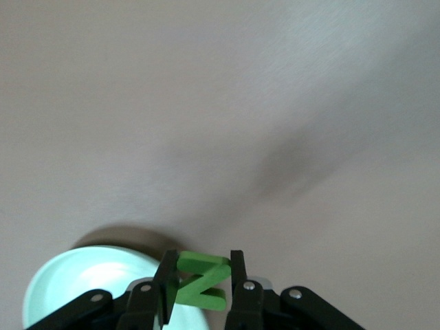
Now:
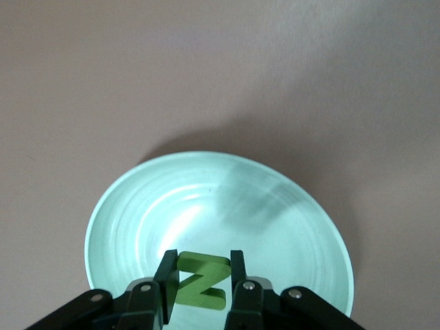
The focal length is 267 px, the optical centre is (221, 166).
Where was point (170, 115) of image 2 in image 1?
[112, 211]
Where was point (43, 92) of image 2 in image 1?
[22, 170]
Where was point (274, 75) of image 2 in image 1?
[186, 205]
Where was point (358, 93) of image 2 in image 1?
[238, 230]
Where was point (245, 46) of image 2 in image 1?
[170, 182]
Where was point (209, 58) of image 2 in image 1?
[145, 182]
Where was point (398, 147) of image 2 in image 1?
[259, 270]
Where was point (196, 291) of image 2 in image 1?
moved
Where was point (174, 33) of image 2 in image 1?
[125, 160]
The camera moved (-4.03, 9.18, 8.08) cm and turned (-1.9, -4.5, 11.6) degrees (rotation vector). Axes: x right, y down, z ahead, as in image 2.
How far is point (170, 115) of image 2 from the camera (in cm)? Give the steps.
Match in image 1: (112, 211)
Lens distortion: small
With the camera's turn undone = (112, 211) rotated by (1.9, 4.5, -11.6) degrees = (146, 219)
Parallax in y = 219 − 115 = 104 px
Pixels from centre = 219 − 166 = 53 px
Depth = (focal length × move down − pixels from centre × move ahead) / parallax = (267 × 9.18 − 53 × 8.08) / 104 = (2451.06 − 428.24) / 104 = 2022.82 / 104 = 19.5 cm
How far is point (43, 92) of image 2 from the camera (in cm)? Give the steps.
Match in image 1: (22, 170)
Lens distortion: small
With the camera's turn undone = (22, 170) rotated by (1.9, 4.5, -11.6) degrees = (57, 197)
Parallax in y = 197 − 92 = 105 px
Pixels from centre = 197 − 166 = 31 px
Depth = (focal length × move down − pixels from centre × move ahead) / parallax = (267 × 9.18 − 31 × 8.08) / 105 = (2451.06 − 250.48) / 105 = 2200.58 / 105 = 21.0 cm
